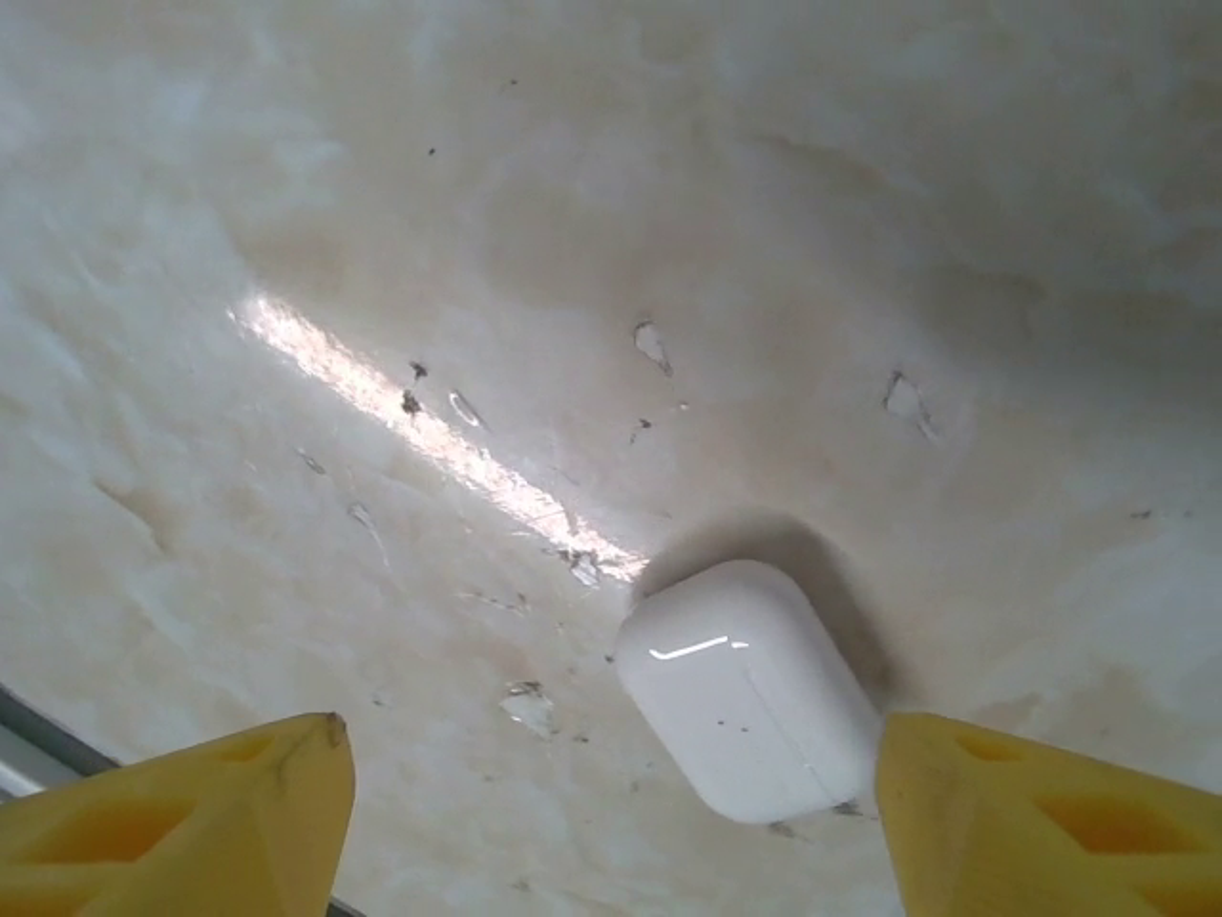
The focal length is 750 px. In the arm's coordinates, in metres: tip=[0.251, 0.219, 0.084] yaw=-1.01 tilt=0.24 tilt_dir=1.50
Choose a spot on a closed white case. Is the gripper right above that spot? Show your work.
Closed white case: pixel (755, 688)
Where the gripper would land: (681, 524)
Offset right in the picture ≈ 0.017 m
Offset up in the picture ≈ -0.027 m
Picture right, in the arm's axes = (cos(yaw), sin(yaw)) = (cos(-1.01), sin(-1.01)) = (0.532, -0.847)
Picture up, in the arm's axes = (-sin(yaw), cos(yaw)) = (0.847, 0.532)
Move = offset right × picture right + offset up × picture up = 0.017 × (0.532, -0.847) + (-0.027) × (0.847, 0.532) = (-0.014, -0.029) m
Target = tip + move = (0.251, 0.219) + (-0.014, -0.029) = (0.237, 0.190) m
Length of the move = √((-0.014)² + (-0.029)²) = 0.032 m
Lined up (within 0.02 m)? 0.032 ≥ 0.02, so no
